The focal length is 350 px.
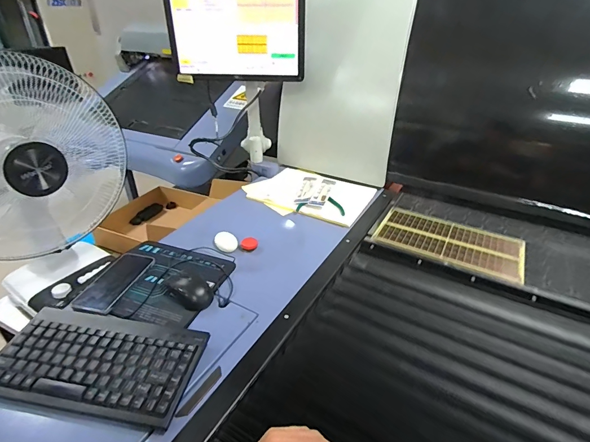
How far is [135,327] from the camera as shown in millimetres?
560

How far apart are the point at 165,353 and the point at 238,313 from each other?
0.147m

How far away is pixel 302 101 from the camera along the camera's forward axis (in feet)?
3.822

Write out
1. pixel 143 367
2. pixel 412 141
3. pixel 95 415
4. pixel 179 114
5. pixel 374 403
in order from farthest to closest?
pixel 179 114
pixel 412 141
pixel 374 403
pixel 143 367
pixel 95 415

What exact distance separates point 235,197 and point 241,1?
51.3cm

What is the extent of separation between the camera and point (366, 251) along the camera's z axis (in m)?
0.812

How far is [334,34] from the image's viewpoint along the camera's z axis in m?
1.073

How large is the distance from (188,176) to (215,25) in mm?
925

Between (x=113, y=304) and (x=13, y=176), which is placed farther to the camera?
(x=13, y=176)

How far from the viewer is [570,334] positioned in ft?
2.004

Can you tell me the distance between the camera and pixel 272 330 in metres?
0.596

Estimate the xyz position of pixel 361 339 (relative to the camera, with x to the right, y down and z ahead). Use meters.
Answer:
(0.115, 0.203, 0.599)

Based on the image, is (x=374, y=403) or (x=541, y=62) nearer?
(x=374, y=403)

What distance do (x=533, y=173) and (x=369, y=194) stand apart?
0.851 metres

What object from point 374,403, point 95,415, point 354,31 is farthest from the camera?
point 354,31

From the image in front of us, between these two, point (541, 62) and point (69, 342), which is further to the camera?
point (541, 62)

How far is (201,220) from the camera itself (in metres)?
0.882

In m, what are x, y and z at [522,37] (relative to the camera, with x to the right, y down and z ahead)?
(0.843, -0.682, 1.298)

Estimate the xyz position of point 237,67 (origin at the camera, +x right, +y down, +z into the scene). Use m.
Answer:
(-0.164, -0.436, 0.992)

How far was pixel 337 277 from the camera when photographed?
727 millimetres

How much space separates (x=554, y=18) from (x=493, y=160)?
21.73 inches

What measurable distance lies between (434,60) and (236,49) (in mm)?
949

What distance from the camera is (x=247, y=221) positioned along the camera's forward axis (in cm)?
89.7
